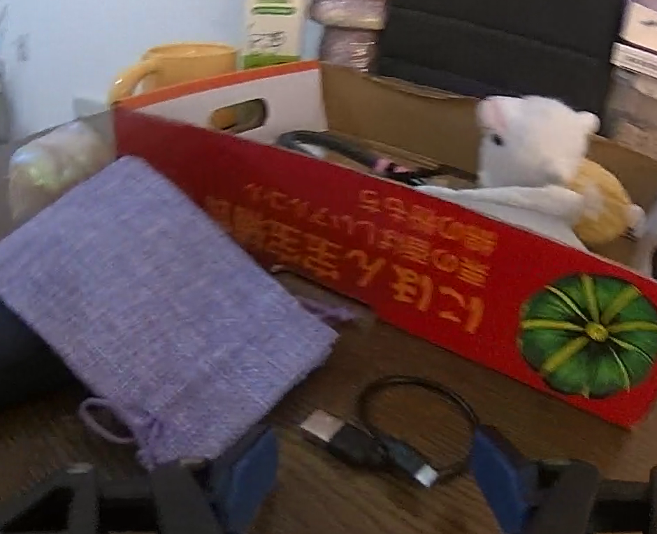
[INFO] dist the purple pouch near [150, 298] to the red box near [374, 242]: 9.7 centimeters
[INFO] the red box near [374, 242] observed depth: 22.6 centimeters
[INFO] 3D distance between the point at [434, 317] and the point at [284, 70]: 28.8 centimeters
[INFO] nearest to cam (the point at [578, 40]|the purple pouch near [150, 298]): The purple pouch near [150, 298]
